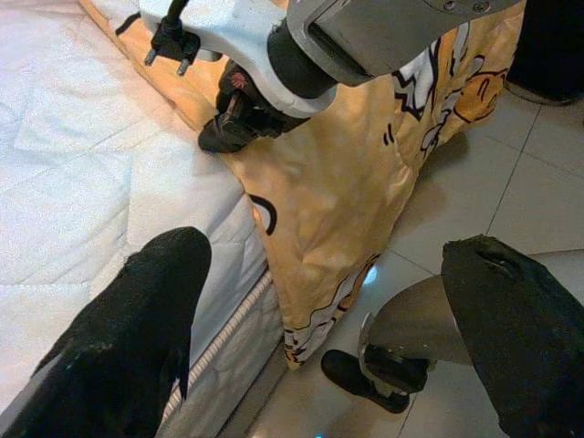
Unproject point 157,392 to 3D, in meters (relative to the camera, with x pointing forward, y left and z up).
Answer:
(0.071, 0.026, -0.033)

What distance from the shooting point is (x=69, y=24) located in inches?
14.03

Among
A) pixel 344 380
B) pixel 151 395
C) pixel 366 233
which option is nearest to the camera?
pixel 151 395

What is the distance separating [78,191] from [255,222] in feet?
0.429

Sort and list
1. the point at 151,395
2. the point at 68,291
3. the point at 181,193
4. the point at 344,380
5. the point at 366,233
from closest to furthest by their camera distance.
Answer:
the point at 151,395 < the point at 68,291 < the point at 181,193 < the point at 366,233 < the point at 344,380

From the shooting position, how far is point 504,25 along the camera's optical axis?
2.240 ft

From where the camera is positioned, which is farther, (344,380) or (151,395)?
(344,380)

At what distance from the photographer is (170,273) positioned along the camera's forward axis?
0.246ft

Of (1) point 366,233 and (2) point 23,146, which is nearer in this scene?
(2) point 23,146

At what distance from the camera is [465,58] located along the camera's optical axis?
643 mm

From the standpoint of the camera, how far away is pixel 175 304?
0.252 ft

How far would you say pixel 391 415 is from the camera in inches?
29.22

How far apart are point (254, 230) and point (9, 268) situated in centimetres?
16.4

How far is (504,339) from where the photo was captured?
7.4cm

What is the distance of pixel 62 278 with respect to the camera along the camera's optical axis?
237mm

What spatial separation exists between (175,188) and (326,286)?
20.7 cm

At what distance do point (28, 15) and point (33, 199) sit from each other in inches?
8.71

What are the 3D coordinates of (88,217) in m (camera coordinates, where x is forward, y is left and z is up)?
(0.258, 0.145, 0.002)

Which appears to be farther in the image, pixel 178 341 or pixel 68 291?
pixel 68 291

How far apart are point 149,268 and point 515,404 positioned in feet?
0.243

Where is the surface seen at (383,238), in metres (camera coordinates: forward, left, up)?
(0.539, -0.128, -0.026)

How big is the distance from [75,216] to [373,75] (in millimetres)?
218

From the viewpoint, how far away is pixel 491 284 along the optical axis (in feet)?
0.265
